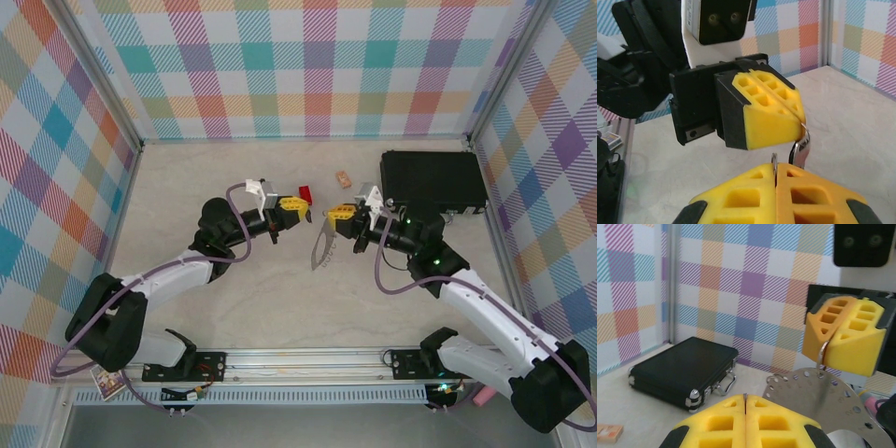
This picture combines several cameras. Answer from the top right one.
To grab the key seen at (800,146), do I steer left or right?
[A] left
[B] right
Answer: [B]
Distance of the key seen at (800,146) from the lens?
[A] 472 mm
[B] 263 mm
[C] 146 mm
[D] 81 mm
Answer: [C]
